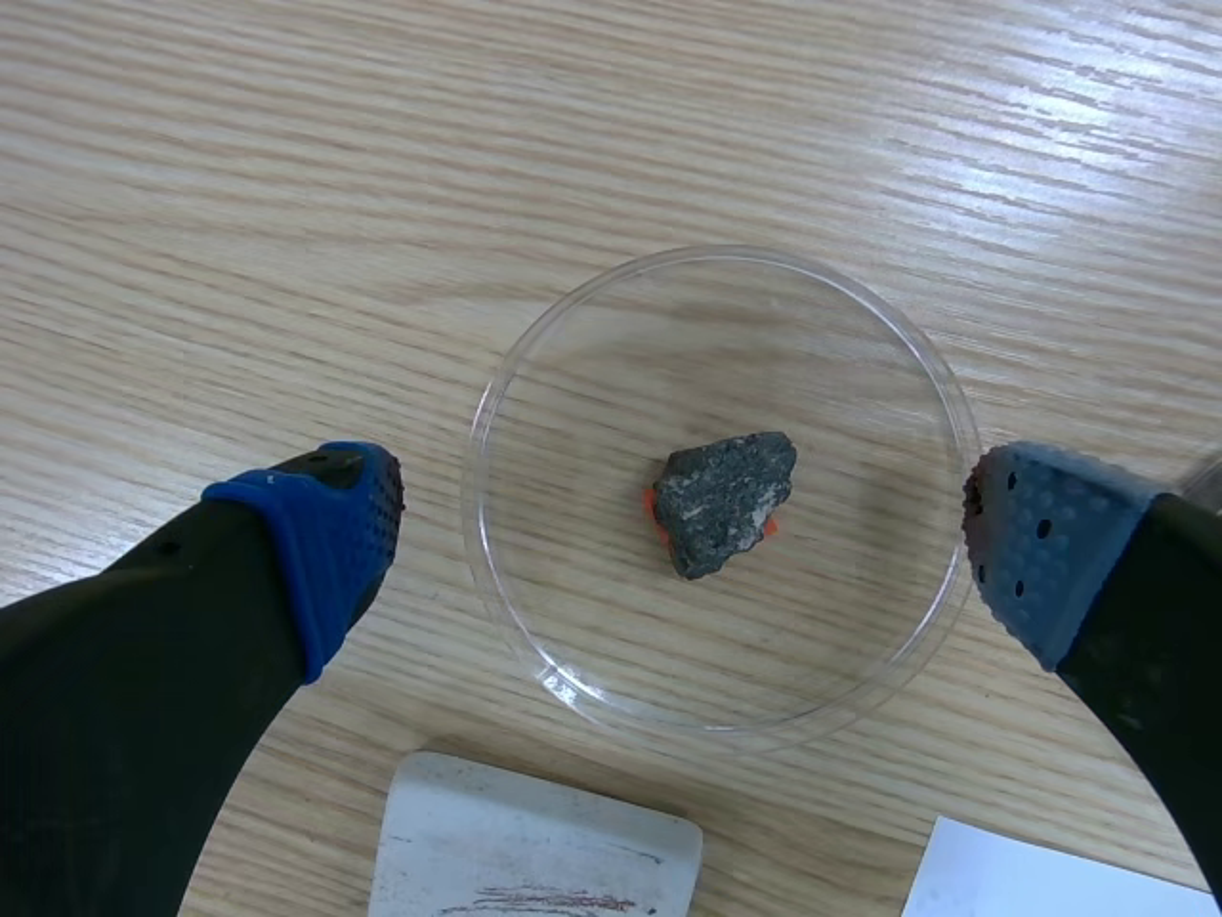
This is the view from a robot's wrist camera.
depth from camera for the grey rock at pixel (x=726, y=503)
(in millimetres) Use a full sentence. In camera coordinates, the grey rock at pixel (x=726, y=503) has a depth of 131 mm.
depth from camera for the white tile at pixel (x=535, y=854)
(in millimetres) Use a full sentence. In camera coordinates, the white tile at pixel (x=535, y=854) has a depth of 146 mm.
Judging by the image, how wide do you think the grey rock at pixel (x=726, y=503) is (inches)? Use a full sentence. The real-world width of the grey rock at pixel (x=726, y=503) is close to 1.1 in.
